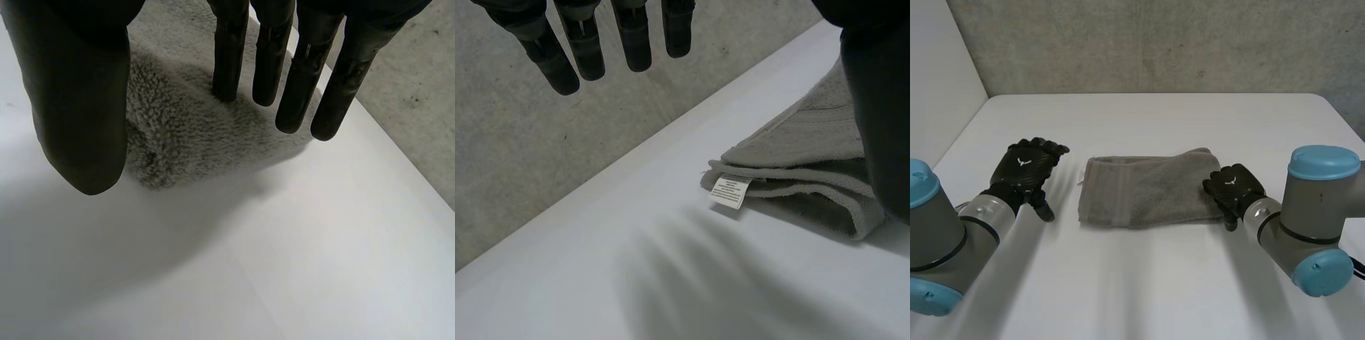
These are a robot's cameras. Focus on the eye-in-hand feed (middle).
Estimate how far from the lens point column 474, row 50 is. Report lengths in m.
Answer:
Approx. 0.543 m
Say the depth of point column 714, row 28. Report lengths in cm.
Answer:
Approx. 72.1 cm
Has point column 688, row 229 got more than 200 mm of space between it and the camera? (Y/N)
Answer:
Y
